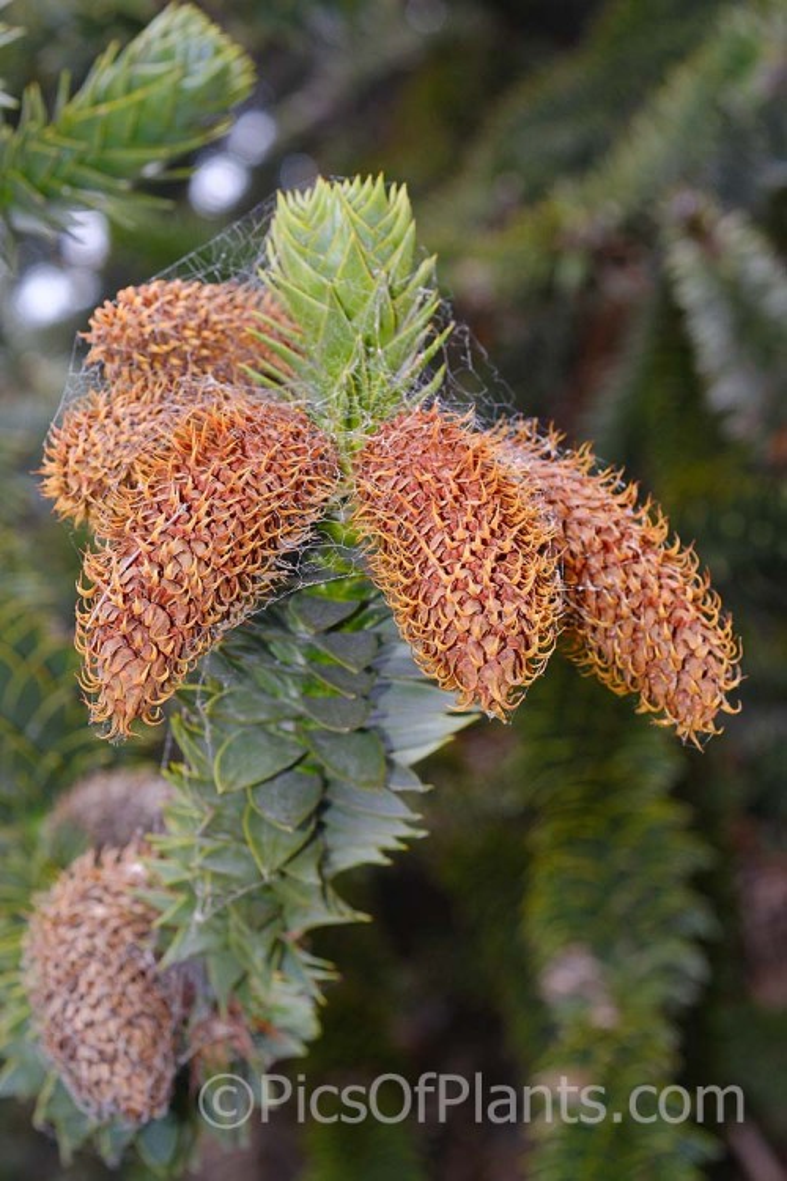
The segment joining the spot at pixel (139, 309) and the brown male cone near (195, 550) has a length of 4.2 inches.
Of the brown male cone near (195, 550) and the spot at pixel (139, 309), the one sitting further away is the spot at pixel (139, 309).
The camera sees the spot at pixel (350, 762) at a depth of 21.2 inches.
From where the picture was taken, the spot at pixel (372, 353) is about 19.9 inches away.
